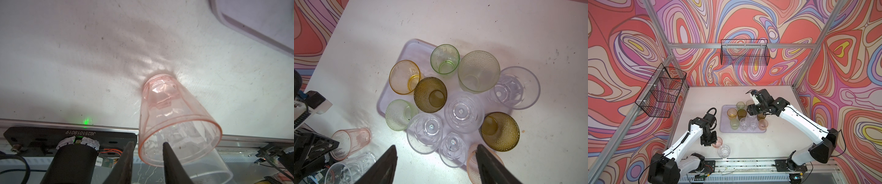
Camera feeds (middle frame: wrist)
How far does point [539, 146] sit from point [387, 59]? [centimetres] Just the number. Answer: 52.2
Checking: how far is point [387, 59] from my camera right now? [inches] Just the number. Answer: 15.2
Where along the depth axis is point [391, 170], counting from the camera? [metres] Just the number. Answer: 0.080
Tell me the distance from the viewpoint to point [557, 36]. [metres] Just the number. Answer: 0.297
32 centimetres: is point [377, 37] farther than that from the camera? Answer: Yep.
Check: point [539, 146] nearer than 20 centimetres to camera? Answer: Nope.
